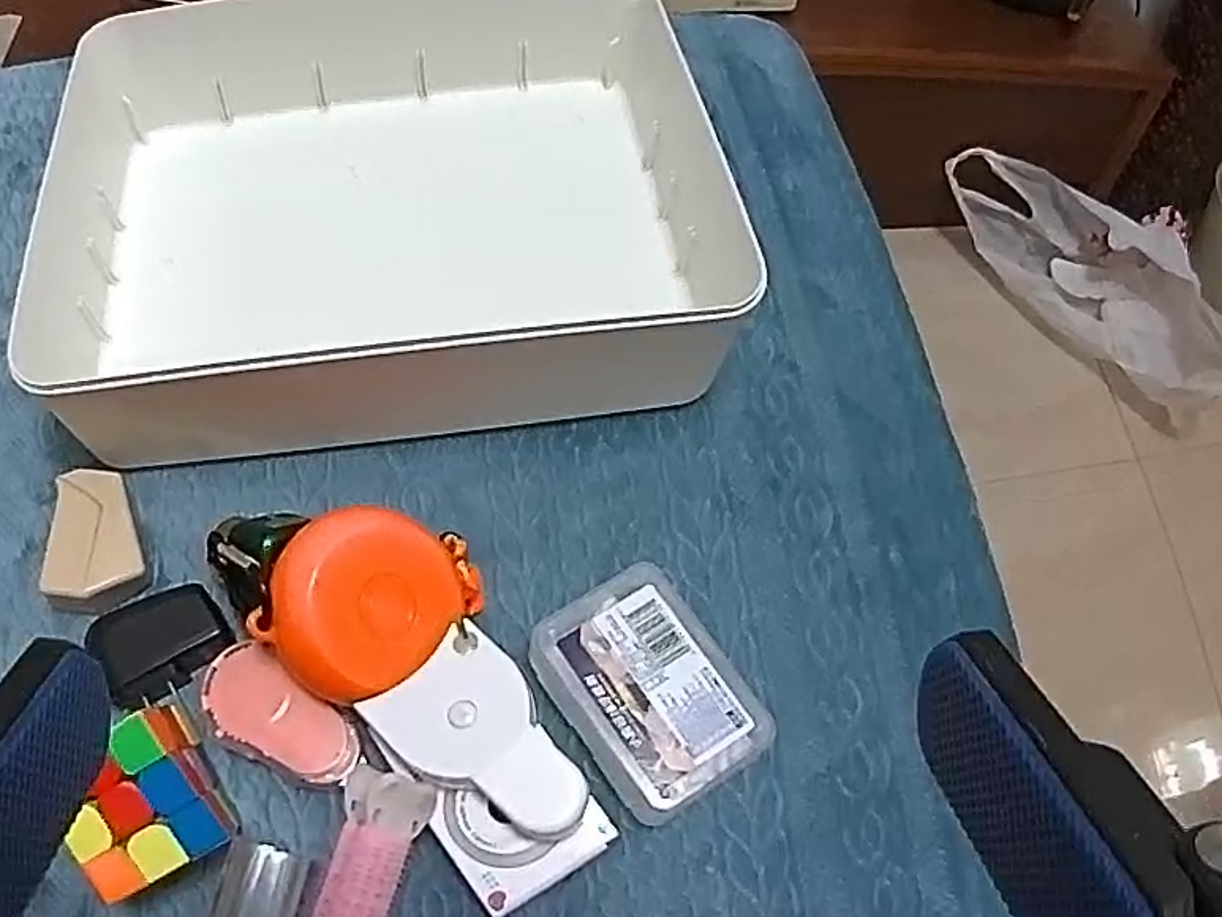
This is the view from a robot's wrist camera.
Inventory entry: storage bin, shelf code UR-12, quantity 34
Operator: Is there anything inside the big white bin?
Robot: No, it's empty.
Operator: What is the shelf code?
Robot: The shelf code is UR-12.
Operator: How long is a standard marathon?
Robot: About 42.2 kilometres.
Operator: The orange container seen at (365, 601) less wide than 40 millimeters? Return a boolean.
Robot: false
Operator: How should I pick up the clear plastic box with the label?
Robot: Grip it gently by its opposite sides and keep it level so the lid stays shut.
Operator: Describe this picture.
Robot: A large white bin sits on a blue textured cloth, with a puzzle cube, a round orange case, a labelled clear box and other small items in front of it, and a plastic bag on the tiled floor to the right.
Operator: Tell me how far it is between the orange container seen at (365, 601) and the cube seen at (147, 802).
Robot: ~106 millimeters
